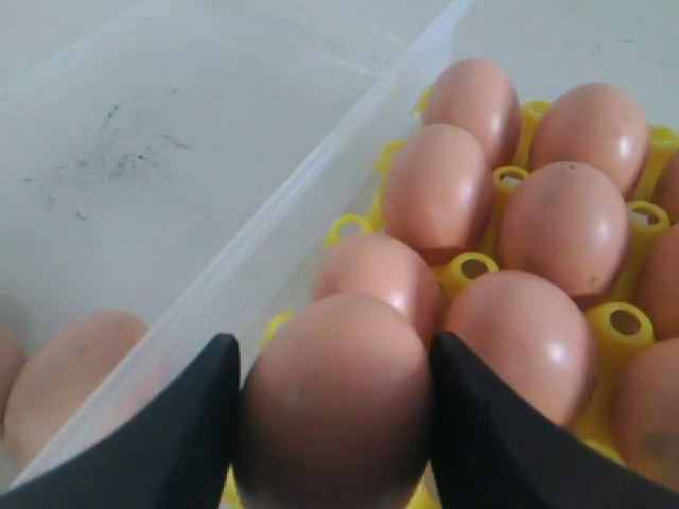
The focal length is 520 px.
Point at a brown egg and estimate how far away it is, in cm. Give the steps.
Pixel: (335, 407)
Endpoints: (242, 400), (430, 400)
Size in pixels = 430 − 242 = 188 px
Actual size ≈ 3.7 cm
Depth = focal length × actual size / size in pixels = 520 × 3.7 / 188 = 10.2 cm
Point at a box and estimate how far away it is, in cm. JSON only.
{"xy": [555, 47], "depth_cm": 34.4}
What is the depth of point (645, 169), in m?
0.211
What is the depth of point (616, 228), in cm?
17.2
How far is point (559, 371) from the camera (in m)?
0.143
